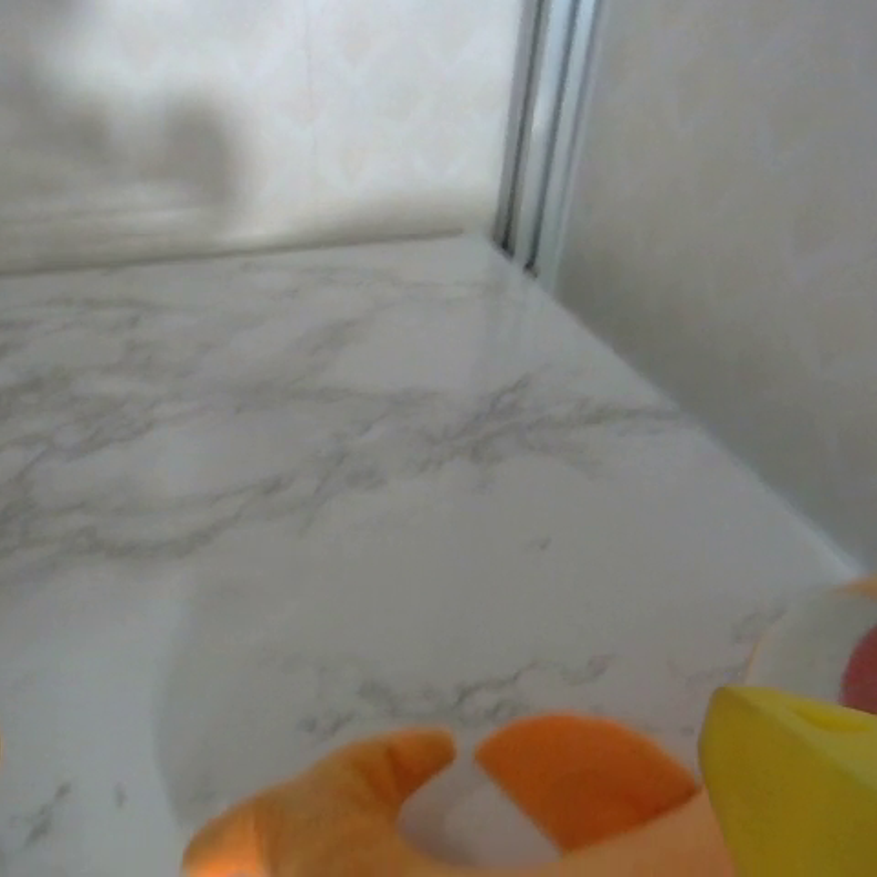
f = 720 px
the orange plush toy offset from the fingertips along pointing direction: 32 mm
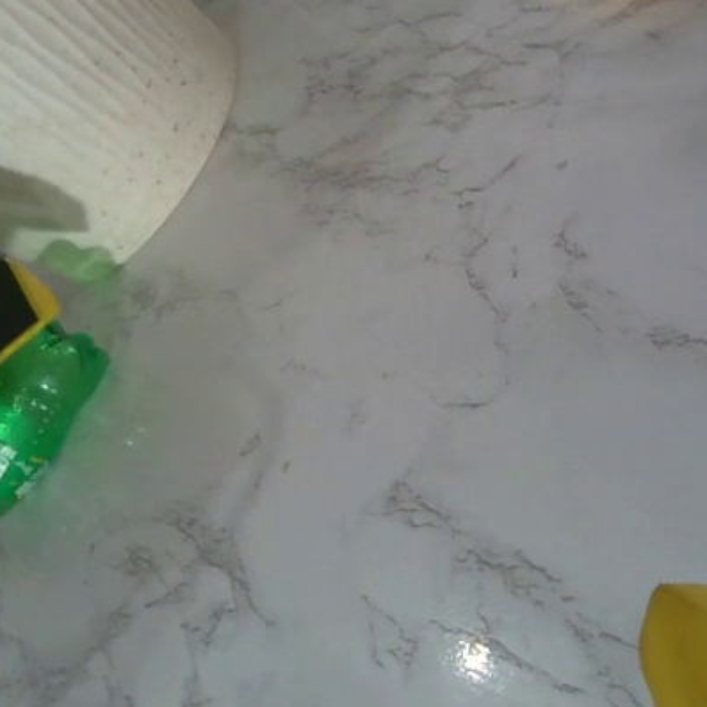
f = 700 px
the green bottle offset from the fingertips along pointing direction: 279 mm
